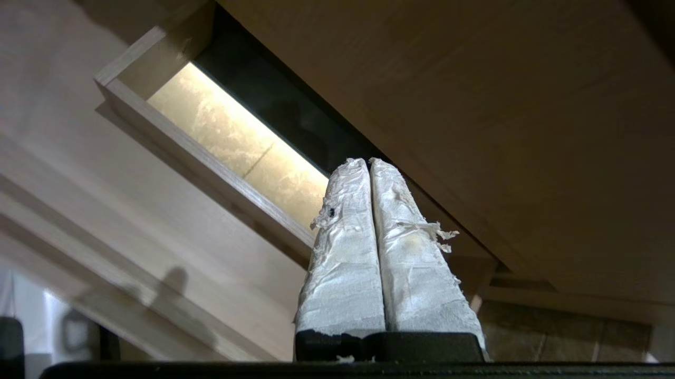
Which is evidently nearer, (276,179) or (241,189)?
(241,189)

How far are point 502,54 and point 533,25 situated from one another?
31 millimetres

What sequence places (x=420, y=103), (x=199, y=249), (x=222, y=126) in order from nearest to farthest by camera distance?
(x=420, y=103) < (x=199, y=249) < (x=222, y=126)

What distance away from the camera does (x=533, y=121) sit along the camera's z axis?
0.294 m

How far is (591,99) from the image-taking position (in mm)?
250

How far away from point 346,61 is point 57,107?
15.28 inches

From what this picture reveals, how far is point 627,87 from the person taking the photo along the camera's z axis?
9.07 inches

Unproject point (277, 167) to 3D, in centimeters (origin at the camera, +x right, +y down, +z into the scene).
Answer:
(-14.4, -5.4, 77.4)

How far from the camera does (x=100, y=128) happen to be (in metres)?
0.460

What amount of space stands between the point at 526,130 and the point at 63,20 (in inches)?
23.13

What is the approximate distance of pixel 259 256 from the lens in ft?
1.741

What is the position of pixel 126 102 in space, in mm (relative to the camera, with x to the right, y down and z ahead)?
(-255, -106, 405)

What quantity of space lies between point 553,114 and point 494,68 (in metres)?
0.061

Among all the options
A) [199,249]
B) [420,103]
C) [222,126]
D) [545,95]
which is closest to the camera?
[545,95]

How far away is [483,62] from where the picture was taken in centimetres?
27.5

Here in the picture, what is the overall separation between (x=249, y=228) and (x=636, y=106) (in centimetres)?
46.4

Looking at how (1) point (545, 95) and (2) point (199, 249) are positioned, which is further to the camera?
(2) point (199, 249)

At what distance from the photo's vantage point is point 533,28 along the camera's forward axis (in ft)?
0.765

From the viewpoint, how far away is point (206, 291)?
498 mm

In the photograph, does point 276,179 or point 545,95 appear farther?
point 276,179

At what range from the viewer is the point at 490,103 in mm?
304

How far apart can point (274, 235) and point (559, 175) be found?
384 millimetres

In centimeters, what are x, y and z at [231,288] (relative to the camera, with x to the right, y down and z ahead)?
(-16.4, 14.5, 51.1)
